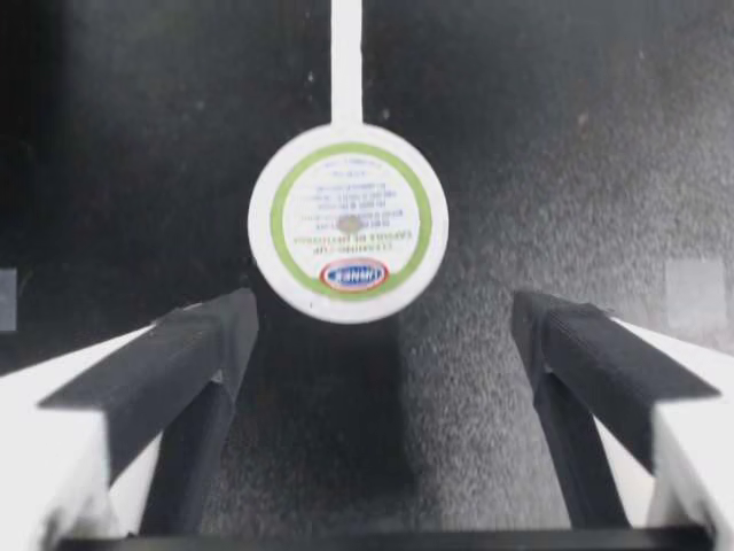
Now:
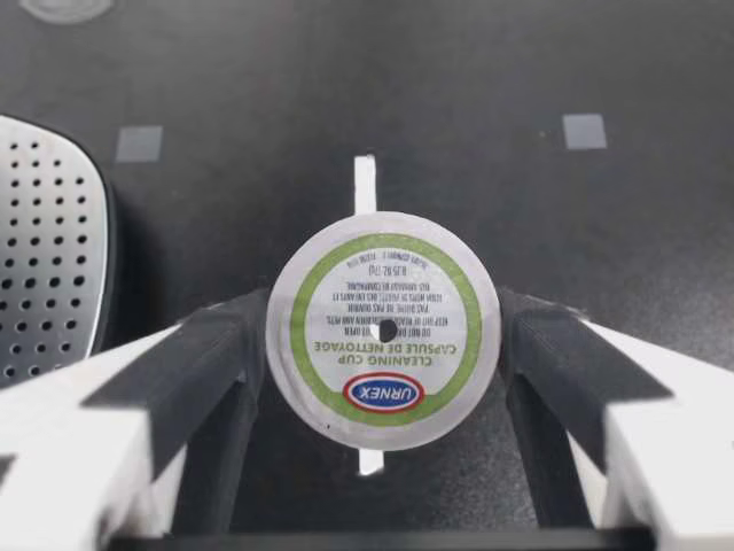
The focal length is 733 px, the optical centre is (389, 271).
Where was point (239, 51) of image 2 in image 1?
out of view
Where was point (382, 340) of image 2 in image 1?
moved
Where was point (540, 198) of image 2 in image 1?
out of view
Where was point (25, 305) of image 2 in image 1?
out of view
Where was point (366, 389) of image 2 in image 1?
moved
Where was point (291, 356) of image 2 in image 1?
moved
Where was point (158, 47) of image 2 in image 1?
out of view
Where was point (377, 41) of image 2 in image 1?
out of view
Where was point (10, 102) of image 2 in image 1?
out of view
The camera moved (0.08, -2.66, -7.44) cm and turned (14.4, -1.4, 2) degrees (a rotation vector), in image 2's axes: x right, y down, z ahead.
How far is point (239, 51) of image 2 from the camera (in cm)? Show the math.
Match in image 1: out of view, so can't triangulate
Depth: about 36.2 cm
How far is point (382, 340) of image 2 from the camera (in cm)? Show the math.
Match in image 1: it moved, so can't triangulate
Depth: about 11.6 cm
